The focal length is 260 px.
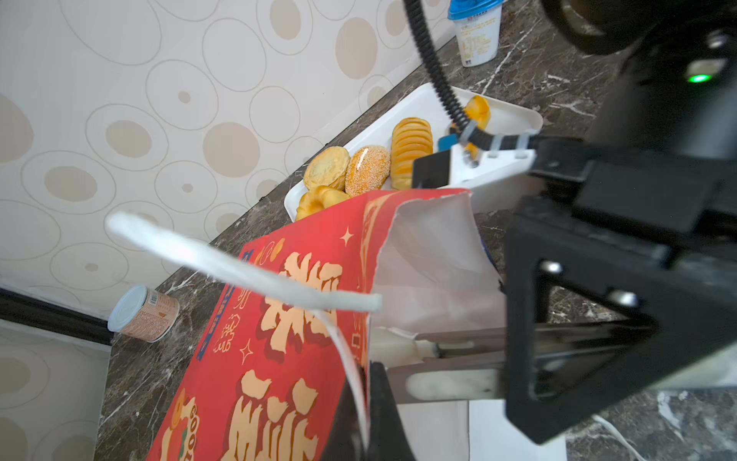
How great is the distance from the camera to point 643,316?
85 millimetres

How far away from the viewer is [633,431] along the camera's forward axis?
188 millimetres

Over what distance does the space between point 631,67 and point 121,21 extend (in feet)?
1.894

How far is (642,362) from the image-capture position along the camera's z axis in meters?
0.081

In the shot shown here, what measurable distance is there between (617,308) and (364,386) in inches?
3.56

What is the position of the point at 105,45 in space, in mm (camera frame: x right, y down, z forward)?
(-378, -252, 374)

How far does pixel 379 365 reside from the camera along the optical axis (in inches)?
3.51

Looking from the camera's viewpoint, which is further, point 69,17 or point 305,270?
point 69,17

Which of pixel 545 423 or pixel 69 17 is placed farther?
pixel 69 17

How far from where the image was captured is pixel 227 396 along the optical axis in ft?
0.475

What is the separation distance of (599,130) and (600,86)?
0.374 metres

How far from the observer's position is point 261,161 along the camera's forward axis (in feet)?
1.858

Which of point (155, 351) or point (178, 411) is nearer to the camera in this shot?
point (178, 411)

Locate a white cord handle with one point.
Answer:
(239, 267)

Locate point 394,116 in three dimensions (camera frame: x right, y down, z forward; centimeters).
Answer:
(5.8, -21.7, 52.4)

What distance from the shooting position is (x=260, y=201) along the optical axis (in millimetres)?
560

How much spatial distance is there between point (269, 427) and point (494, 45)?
0.625 metres

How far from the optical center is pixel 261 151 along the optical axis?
1.830 feet
